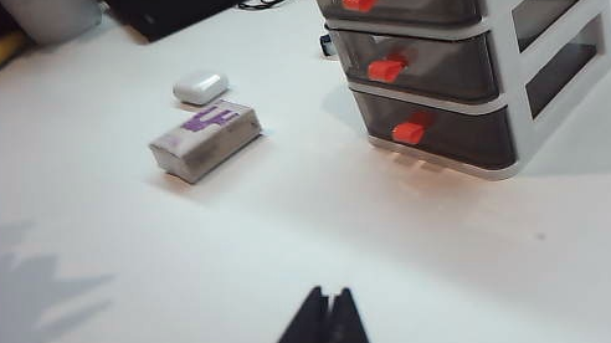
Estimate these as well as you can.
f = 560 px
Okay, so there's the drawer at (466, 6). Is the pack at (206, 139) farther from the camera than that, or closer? farther
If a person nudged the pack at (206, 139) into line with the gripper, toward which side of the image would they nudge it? right
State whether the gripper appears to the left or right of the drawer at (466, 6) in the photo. left
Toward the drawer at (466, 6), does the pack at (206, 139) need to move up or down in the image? up
